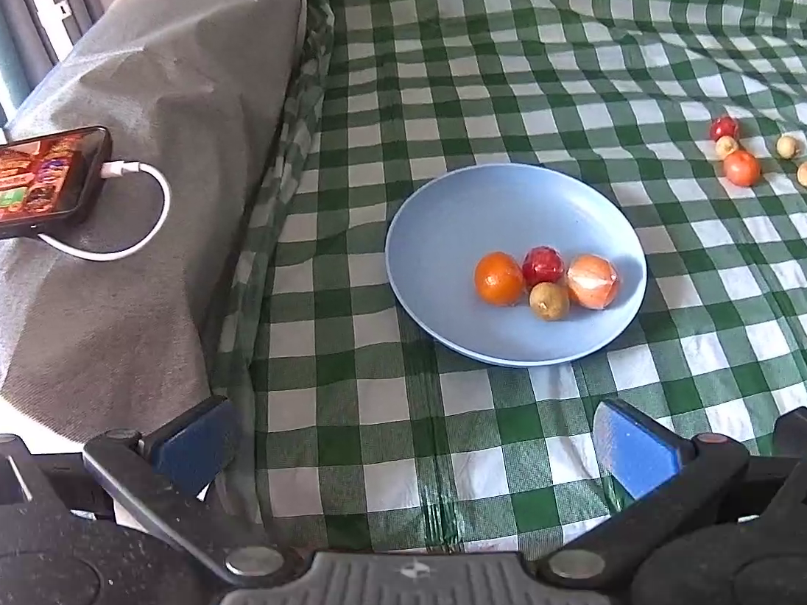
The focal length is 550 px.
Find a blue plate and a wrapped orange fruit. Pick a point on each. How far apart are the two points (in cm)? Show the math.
Blue plate: at (436, 221), depth ≈ 44.1 cm
Wrapped orange fruit: at (594, 281), depth ≈ 37.3 cm
Difference across the image ≈ 11.9 cm
Depth difference = 44.1 − 37.3 = 6.8 cm
Distance = √(difference across the image² + depth difference²) = √(11.9² + 6.8²) = 13.7 cm
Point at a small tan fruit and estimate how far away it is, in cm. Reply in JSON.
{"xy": [548, 299], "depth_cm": 37.7}
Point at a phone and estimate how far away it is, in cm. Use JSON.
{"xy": [5, 188], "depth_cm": 25.6}
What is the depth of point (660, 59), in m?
0.60
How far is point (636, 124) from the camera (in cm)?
53.5
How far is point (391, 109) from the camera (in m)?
0.56
